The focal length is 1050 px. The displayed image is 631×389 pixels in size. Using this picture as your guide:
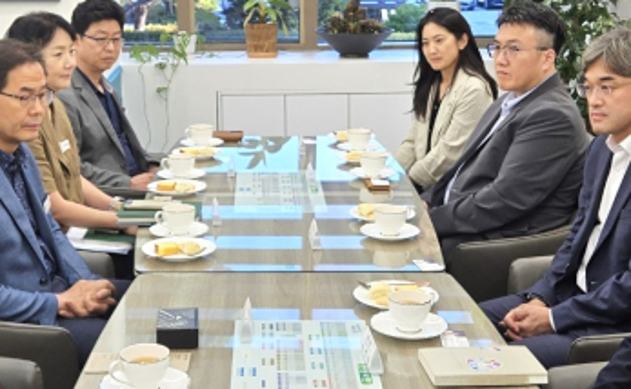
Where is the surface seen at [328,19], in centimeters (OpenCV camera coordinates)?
(8, -117, 702)

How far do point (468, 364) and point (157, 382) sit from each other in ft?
2.13

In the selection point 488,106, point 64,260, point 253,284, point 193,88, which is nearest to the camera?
point 253,284

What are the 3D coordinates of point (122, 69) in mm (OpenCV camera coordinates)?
(-1165, -753, 6297)

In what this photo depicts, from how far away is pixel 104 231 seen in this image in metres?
3.93

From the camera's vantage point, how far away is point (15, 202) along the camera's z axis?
3045 mm

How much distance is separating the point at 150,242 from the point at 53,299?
0.33 metres

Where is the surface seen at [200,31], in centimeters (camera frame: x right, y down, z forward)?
(-78, -111, 711)

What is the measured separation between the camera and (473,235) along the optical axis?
3.95 metres

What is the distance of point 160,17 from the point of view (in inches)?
276

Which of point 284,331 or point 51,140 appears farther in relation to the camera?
point 51,140

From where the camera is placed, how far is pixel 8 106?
3015mm

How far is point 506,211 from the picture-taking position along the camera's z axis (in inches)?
152

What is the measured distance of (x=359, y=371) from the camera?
220 cm

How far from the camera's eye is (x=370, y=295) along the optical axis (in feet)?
8.70

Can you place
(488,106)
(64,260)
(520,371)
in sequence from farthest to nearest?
1. (488,106)
2. (64,260)
3. (520,371)

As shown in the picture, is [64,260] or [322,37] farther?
[322,37]

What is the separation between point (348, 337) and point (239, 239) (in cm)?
91

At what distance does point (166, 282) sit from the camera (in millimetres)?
2806

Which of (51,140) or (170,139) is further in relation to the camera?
(170,139)

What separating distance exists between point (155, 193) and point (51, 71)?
68 centimetres

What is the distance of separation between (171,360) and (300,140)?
2.78m

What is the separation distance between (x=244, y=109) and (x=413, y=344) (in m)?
4.29
